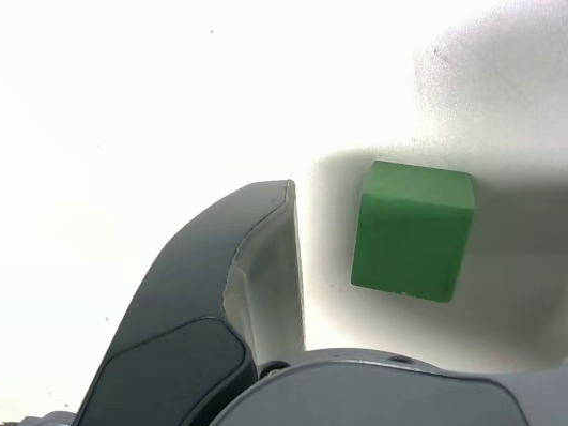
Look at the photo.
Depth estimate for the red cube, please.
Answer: I can't spot any red cube.
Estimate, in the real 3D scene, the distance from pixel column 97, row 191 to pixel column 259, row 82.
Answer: about 12.1 centimetres
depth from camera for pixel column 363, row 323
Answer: about 22.2 centimetres
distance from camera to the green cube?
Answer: about 15.1 centimetres
